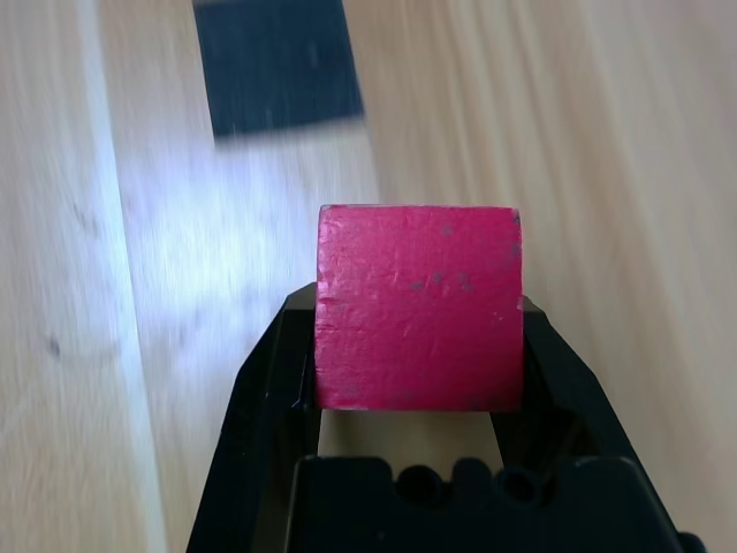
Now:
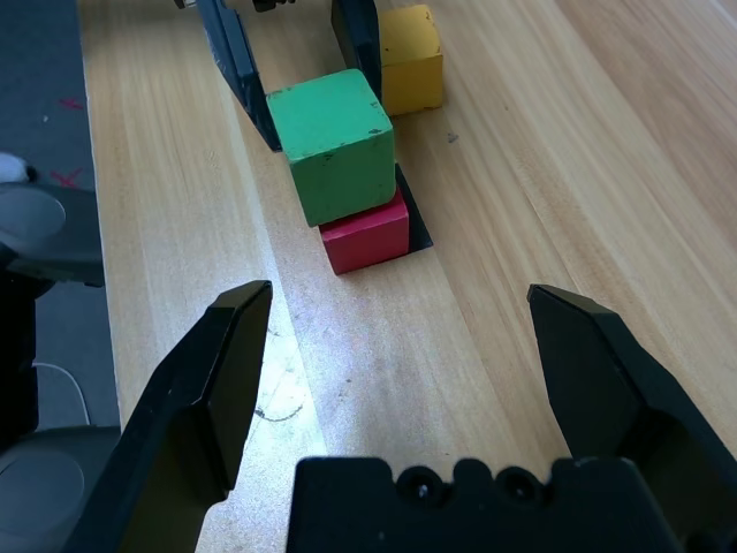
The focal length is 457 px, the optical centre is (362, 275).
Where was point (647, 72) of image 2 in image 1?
out of view
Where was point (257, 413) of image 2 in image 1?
[48, 349]
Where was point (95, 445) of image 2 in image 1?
out of view
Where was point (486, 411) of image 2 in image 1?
hidden
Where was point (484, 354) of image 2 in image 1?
hidden
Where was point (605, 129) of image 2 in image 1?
out of view
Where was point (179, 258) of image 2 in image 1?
out of view
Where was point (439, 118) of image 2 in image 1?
out of view
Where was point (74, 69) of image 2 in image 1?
out of view
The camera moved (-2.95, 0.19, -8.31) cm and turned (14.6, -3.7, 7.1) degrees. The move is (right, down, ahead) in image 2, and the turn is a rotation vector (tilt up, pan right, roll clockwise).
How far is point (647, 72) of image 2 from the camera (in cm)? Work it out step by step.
Match in image 1: out of view, so can't triangulate
Depth ≈ 26.5 cm
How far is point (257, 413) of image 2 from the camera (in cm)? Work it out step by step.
Match in image 1: (48, 349)
Lens distortion: small
Corrected for the turn = (48, 349) rotated by (-14.6, 3.7, -7.1) degrees = (84, 510)
Shift in x = 84 − 257 = -173 px
Pixels from centre = 84 − 362 = -278 px
Depth = (focal length × move right − pixels from centre × move ahead) / shift = (457 × (-2.95) − (-278) × (-8.31)) / (-173) = (-1348.15 − 2310.18) / (-173) = -3658.33 / (-173) = 21.1 cm
